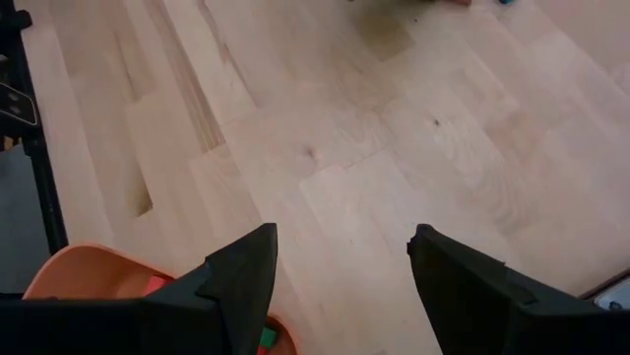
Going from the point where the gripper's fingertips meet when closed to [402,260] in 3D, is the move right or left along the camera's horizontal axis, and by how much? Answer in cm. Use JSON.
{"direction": "right", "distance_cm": 6.5}

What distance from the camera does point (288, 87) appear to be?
13.85 inches

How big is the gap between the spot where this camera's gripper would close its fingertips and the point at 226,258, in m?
0.05

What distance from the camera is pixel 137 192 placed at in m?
0.33

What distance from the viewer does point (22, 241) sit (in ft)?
1.07

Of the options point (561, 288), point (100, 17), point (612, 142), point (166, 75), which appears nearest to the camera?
point (561, 288)

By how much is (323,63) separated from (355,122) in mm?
83

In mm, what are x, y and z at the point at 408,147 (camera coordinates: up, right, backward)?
(33, 90, -318)

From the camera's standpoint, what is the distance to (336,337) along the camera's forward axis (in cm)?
27.1

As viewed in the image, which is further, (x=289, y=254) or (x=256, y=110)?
(x=256, y=110)

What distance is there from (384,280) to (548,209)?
163 millimetres

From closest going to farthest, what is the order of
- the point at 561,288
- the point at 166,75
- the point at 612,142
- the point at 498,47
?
1. the point at 561,288
2. the point at 612,142
3. the point at 498,47
4. the point at 166,75

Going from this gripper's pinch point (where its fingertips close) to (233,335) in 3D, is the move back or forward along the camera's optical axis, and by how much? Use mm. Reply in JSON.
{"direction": "back", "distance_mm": 46}

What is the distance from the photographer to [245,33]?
38.1 cm

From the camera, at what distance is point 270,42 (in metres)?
0.37

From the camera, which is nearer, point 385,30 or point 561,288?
point 561,288

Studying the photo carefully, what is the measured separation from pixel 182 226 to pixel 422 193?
0.24 meters

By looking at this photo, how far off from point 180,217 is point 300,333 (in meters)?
0.16

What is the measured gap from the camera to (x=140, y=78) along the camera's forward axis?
37.5 centimetres

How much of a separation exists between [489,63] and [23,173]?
52.4 cm

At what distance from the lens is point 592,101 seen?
31.4 cm

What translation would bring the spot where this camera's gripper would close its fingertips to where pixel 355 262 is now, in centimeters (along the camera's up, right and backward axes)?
(-5.6, 2.4, -18.0)

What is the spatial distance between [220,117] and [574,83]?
0.37 meters

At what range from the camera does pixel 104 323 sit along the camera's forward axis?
34 millimetres

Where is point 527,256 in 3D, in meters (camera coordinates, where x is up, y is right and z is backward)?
(-0.067, 0.184, -0.276)

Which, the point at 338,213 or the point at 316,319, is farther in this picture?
the point at 338,213

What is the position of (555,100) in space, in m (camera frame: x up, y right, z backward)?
(0.081, 0.241, -0.318)
